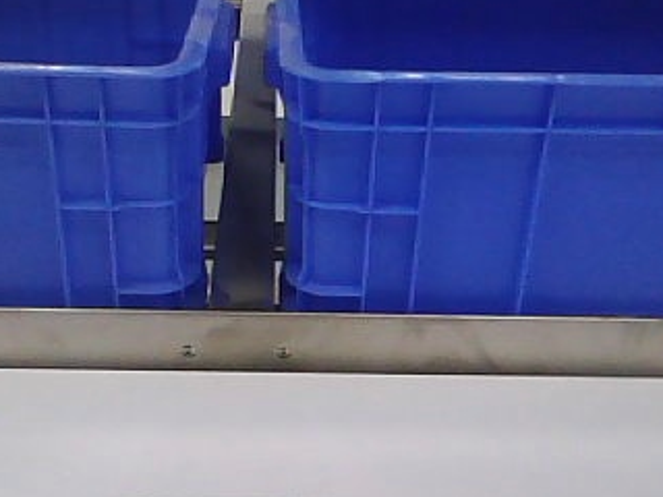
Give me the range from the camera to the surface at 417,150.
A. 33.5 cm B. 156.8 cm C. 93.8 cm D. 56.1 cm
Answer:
D
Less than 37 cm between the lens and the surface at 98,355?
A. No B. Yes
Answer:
A
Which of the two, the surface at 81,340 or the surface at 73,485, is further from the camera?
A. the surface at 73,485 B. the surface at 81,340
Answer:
B
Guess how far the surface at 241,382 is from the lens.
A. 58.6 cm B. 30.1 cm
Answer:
A
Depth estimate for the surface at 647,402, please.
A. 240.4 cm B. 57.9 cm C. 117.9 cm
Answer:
B
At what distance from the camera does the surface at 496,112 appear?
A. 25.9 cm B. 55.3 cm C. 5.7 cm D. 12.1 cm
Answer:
B
